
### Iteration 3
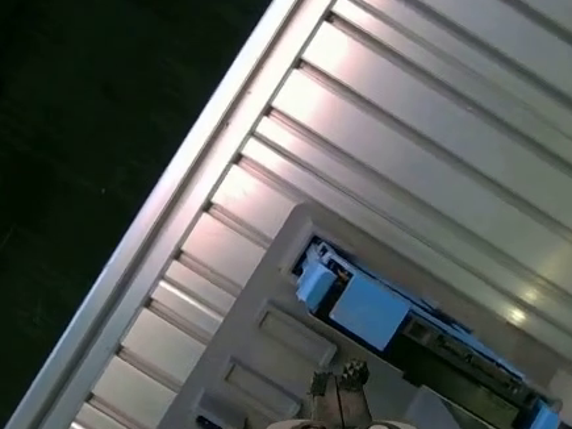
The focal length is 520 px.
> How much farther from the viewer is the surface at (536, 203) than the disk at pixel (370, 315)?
Roughly 0.153 meters.
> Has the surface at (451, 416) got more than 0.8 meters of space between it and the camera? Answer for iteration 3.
No.

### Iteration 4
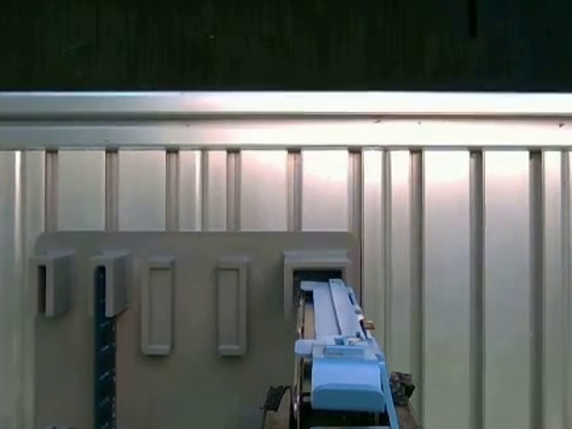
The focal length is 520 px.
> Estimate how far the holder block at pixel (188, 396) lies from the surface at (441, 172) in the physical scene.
Roughly 0.216 meters.
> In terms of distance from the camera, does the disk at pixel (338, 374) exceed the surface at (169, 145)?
No.
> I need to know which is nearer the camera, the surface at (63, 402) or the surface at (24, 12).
The surface at (63, 402).
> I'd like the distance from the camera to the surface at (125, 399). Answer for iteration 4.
Roughly 0.336 meters.
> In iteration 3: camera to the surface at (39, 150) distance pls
Roughly 1.178 meters.

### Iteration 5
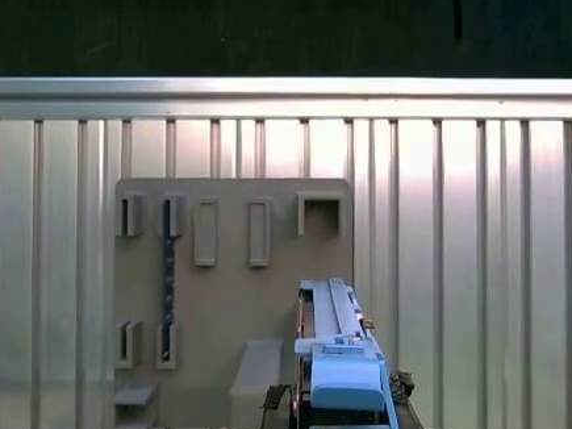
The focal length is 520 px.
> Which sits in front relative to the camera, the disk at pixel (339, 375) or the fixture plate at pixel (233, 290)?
The disk.
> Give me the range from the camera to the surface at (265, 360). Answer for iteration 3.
Roughly 0.360 meters.
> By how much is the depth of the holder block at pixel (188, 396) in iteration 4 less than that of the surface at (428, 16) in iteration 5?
0.925 meters.

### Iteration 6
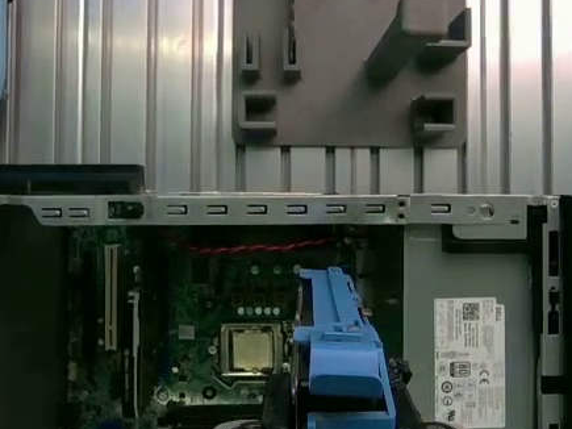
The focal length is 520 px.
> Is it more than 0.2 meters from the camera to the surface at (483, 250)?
Yes.
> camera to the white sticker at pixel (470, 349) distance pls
Roughly 0.308 meters.
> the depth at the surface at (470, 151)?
Roughly 0.461 meters.
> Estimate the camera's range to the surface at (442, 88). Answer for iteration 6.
Roughly 0.455 meters.
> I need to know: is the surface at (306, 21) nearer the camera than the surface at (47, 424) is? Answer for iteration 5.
No.
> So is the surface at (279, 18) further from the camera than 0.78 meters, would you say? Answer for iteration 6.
No.
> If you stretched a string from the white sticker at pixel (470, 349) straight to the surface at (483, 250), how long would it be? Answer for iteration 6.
Roughly 0.059 meters.
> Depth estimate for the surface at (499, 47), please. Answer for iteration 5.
Roughly 1.272 meters.
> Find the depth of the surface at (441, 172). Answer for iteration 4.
Roughly 0.338 meters.
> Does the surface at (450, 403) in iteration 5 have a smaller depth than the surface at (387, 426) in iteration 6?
No.
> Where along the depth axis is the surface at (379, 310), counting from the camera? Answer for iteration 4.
Roughly 0.340 meters.
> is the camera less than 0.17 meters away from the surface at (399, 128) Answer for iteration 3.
No.
